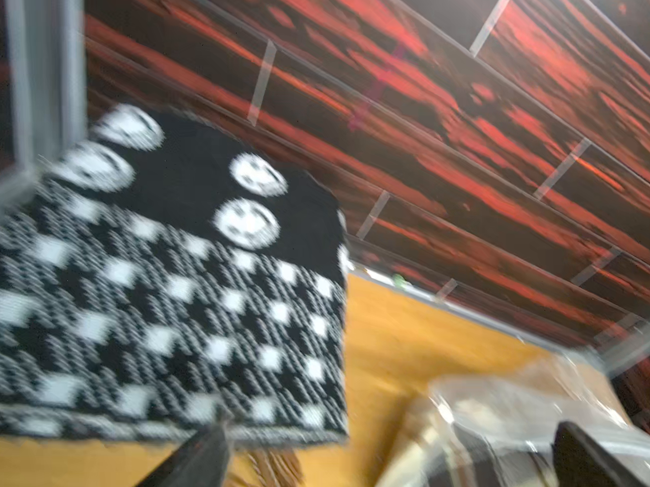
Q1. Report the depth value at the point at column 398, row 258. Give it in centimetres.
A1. 62.0 centimeters

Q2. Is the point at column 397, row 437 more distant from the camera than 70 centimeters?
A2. Nope

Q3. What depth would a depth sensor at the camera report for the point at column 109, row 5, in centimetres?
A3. 44.2 centimeters

